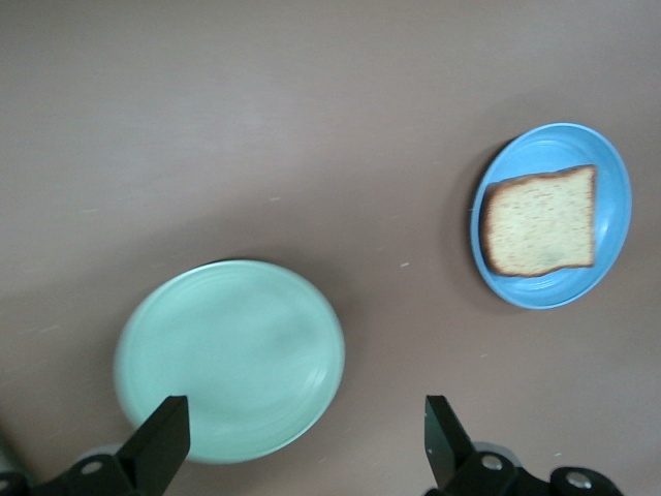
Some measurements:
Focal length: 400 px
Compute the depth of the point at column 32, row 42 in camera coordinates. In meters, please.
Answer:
Depth: 0.313 meters.
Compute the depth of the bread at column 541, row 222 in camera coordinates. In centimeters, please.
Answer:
43.2 centimeters or so.
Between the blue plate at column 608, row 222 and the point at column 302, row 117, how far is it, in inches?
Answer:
It comes to 14.8 inches.
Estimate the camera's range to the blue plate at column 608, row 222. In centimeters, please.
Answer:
Roughly 46.7 centimeters.
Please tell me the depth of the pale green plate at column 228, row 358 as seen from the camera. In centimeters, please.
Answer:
Around 39.1 centimeters.
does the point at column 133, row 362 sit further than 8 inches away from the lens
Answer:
Yes
